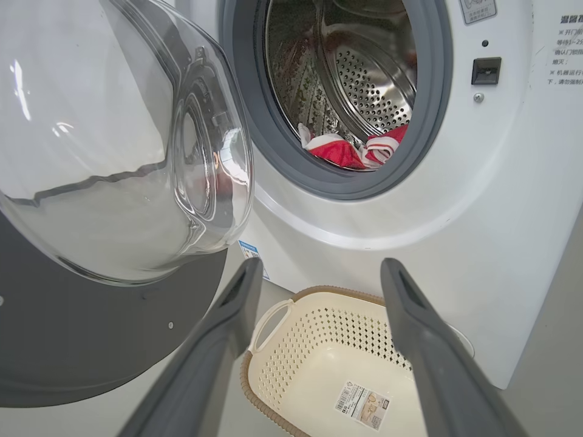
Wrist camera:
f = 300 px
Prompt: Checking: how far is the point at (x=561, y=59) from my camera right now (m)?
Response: 0.193

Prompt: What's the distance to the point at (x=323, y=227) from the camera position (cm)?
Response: 50.7

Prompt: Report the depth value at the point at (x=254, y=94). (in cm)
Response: 48.5

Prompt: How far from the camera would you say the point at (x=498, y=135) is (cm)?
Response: 25.5

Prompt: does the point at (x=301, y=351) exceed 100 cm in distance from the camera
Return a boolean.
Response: False

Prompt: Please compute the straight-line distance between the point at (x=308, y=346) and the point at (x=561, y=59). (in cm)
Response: 52.6

